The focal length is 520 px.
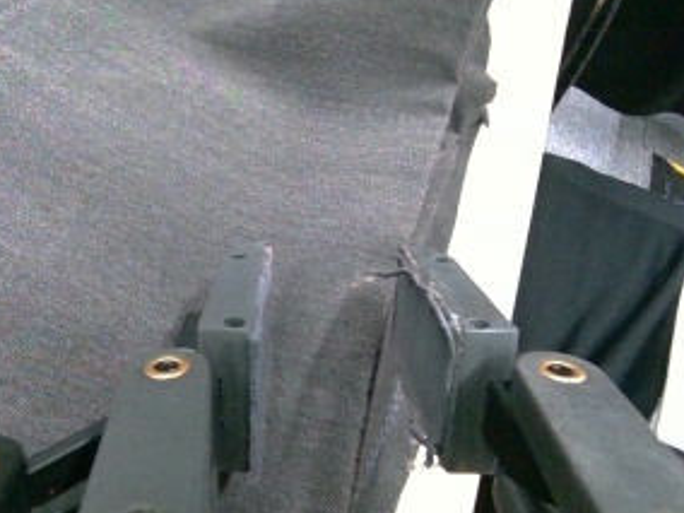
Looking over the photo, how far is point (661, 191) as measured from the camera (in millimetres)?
1290

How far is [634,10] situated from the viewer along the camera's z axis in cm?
104.6

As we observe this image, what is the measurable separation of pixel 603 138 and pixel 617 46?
0.939 feet

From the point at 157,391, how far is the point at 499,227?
6.33 inches

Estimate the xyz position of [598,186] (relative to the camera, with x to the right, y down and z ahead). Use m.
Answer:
(0.155, -0.043, 0.335)

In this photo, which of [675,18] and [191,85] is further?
[675,18]

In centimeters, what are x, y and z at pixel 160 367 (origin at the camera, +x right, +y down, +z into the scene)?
(-2.5, 1.5, 7.0)

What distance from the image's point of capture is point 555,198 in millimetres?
319

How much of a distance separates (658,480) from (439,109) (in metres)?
0.171

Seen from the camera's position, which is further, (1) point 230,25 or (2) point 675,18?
(2) point 675,18

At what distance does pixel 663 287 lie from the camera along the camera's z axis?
294 mm

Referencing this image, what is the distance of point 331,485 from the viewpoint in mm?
97

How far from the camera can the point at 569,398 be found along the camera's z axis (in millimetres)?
66

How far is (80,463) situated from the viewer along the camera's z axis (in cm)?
6.0

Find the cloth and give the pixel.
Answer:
(22, 191)

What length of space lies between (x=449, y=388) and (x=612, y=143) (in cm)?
145.8

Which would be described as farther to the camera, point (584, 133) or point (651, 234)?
point (584, 133)

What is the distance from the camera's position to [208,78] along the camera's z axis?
0.627 ft
